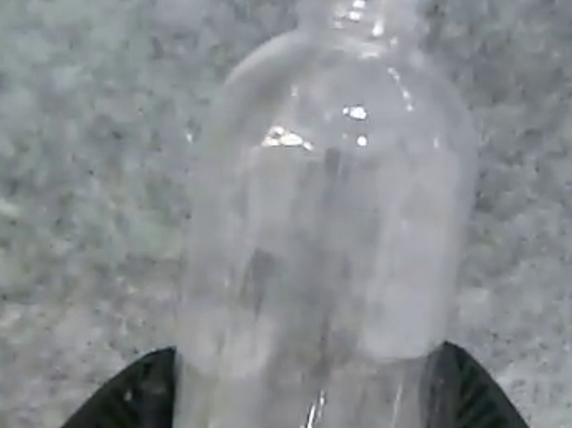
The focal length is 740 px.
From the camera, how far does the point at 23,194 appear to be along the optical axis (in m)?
0.13

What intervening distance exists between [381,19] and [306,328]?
0.05m

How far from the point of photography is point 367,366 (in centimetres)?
12.8

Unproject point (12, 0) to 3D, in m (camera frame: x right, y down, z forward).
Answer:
(-0.043, -0.034, 0.124)

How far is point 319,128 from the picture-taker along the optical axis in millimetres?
120

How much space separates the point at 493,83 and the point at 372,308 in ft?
0.15

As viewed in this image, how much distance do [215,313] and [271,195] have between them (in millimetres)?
23

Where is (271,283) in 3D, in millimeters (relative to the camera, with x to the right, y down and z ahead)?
(-2, 12, 124)

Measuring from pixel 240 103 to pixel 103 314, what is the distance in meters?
0.05

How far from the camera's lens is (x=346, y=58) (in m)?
0.12

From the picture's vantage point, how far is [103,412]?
0.11 m

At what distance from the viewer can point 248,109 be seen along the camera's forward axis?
0.399 feet

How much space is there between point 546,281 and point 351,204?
0.05m

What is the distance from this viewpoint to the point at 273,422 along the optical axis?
0.13 meters

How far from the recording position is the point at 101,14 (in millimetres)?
126

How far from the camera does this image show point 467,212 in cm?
13.2

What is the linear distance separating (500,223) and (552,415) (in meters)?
0.04

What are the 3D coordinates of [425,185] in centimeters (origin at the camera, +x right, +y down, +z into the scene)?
(2.3, -0.5, 12.4)
